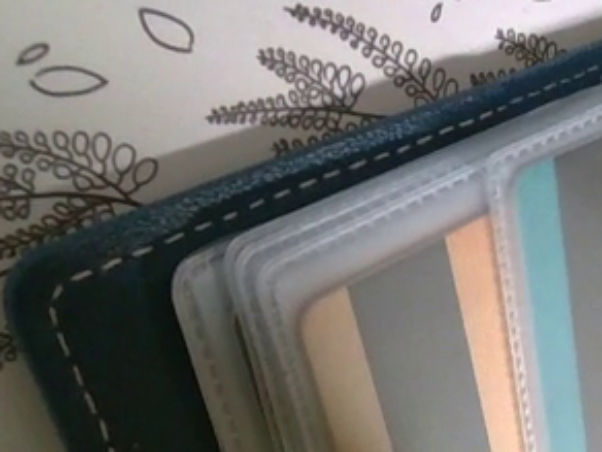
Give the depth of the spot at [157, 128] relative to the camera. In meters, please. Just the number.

0.079

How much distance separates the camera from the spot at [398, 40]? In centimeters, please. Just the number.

9.1

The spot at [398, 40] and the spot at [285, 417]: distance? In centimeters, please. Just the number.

4.3

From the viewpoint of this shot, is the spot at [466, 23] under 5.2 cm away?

no

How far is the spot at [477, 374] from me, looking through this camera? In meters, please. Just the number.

0.090

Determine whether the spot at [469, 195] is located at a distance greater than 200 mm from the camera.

no

